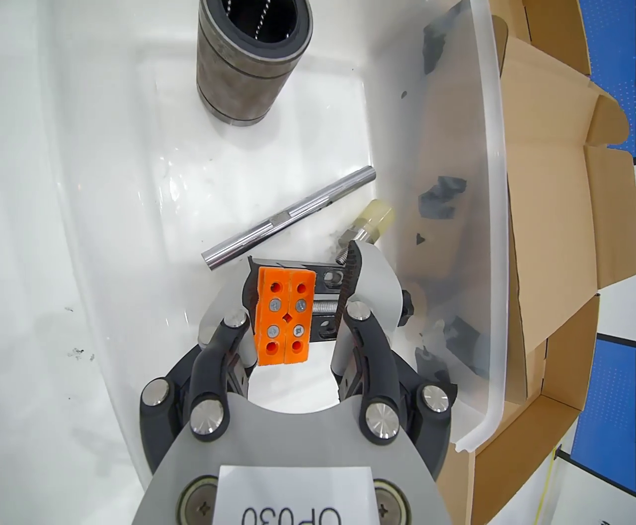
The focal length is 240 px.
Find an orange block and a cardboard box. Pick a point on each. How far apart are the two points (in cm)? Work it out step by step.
Orange block: pixel (285, 290), depth ~ 13.8 cm
Cardboard box: pixel (555, 234), depth ~ 24.8 cm
Gap across the image ~ 29.9 cm
Depth gap = 24.8 - 13.8 = 11.0 cm
Distance = sqrt(gap across the image**2 + depth gap**2) = sqrt(29.9**2 + 11.0**2) = 31.9 cm
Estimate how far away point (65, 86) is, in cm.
13.1
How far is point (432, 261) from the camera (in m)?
0.174
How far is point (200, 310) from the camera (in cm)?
17.0
